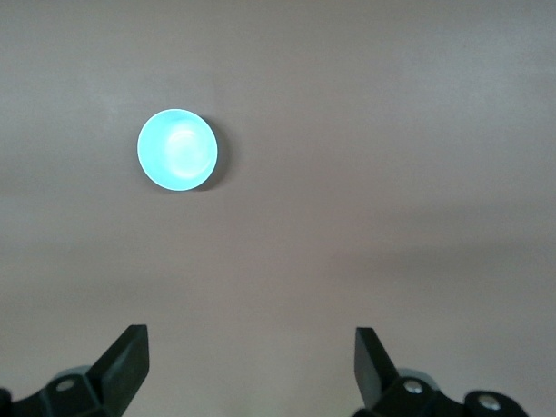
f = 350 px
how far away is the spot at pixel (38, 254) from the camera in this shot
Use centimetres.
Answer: 60.0 centimetres.
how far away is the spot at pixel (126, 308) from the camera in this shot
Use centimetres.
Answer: 61.4 centimetres.
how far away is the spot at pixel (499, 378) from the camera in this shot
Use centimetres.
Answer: 62.1 centimetres.
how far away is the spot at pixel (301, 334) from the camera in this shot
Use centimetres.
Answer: 61.5 centimetres.
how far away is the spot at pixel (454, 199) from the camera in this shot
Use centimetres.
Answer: 56.4 centimetres.
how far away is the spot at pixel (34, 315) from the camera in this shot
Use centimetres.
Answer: 62.1 centimetres.
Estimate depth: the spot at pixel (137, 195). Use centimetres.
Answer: 57.6 centimetres.
